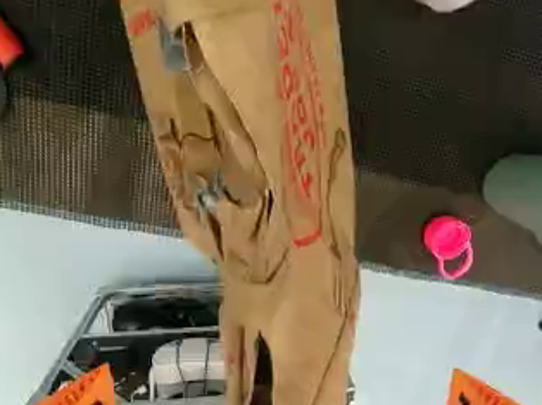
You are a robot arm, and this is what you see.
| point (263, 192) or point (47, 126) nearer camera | Point (263, 192) |
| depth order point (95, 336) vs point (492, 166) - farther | Point (95, 336) |
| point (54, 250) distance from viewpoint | 111 cm |
